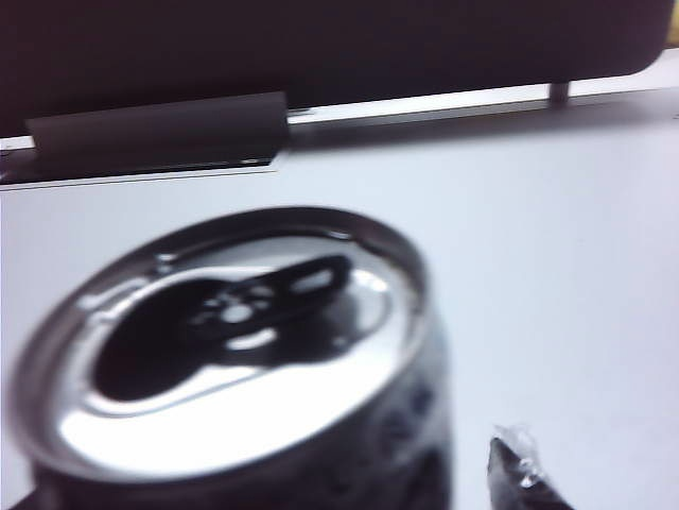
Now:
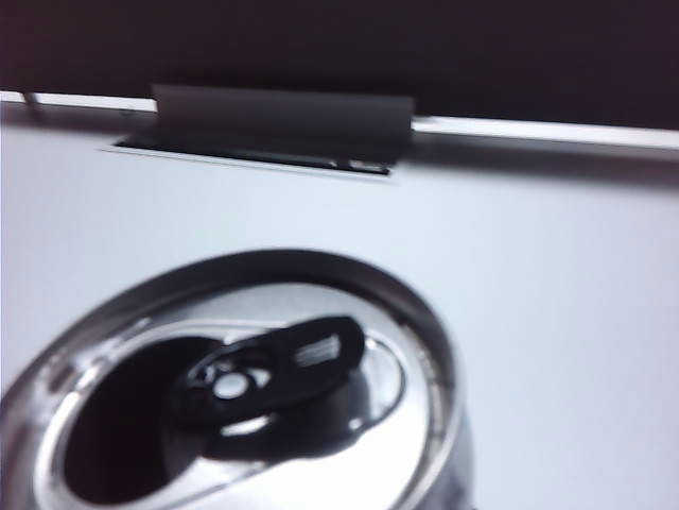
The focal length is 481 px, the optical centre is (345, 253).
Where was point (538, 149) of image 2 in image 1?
[404, 121]
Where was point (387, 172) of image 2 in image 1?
[269, 162]
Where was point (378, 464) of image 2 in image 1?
[266, 395]
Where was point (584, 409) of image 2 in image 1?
[437, 314]
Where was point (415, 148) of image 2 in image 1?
[294, 138]
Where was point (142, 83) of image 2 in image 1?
[16, 120]
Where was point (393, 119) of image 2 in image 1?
[267, 116]
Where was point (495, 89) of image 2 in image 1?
[355, 73]
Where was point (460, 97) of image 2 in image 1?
[326, 85]
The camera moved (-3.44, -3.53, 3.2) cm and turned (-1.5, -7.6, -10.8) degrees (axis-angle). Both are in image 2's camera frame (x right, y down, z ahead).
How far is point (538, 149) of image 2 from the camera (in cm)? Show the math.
Same point in image 1: (404, 121)
Lens distortion: small
Corrected for the turn = (404, 121) rotated by (1.5, 7.6, 10.8) degrees = (497, 123)
Shift in x = 497 - 538 = -41 px
Pixels from centre = 497 - 345 = 152 px
Depth = (focal length · move right - pixels from centre · move ahead) / shift = (481 · (-3.44) - 152 · 3.2) / (-41) = (-1654.64 - 486.4) / (-41) = -2141.04 / (-41) = 52.2 cm
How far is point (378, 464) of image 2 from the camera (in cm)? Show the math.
Same point in image 1: (266, 395)
Lens distortion: small
Corrected for the turn = (266, 395) rotated by (1.5, 7.6, 10.8) degrees = (307, 368)
Shift in y = 368 - 464 = -96 px
Pixels from centre = 368 - 253 = 115 px
Depth = (focal length · move down - pixels from centre · move ahead) / shift = (481 · (-3.53) - 115 · 3.2) / (-96) = (-1697.93 - 368) / (-96) = -2065.93 / (-96) = 21.5 cm
